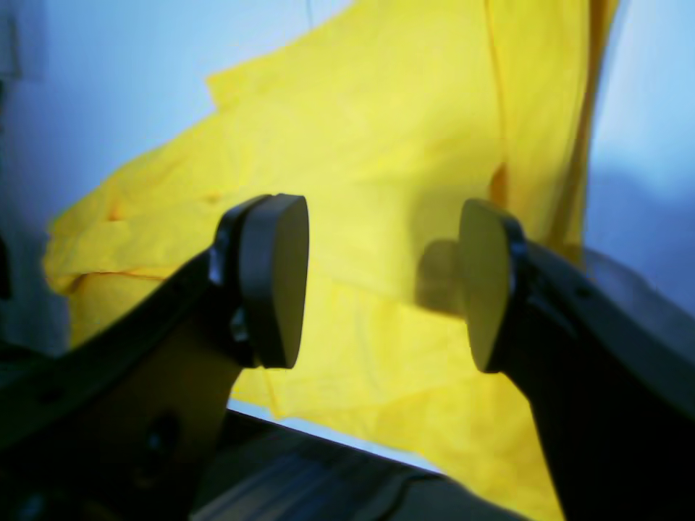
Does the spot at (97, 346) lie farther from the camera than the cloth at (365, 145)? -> no
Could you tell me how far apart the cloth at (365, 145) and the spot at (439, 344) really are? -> about 11.6 centimeters
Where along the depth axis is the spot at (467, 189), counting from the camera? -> about 18.8 centimeters
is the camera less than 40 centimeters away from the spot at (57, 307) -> no
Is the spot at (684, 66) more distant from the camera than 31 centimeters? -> no
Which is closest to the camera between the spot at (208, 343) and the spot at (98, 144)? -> the spot at (208, 343)
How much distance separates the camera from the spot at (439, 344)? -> about 21.0 centimeters
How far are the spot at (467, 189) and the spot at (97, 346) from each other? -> about 16.2 centimeters
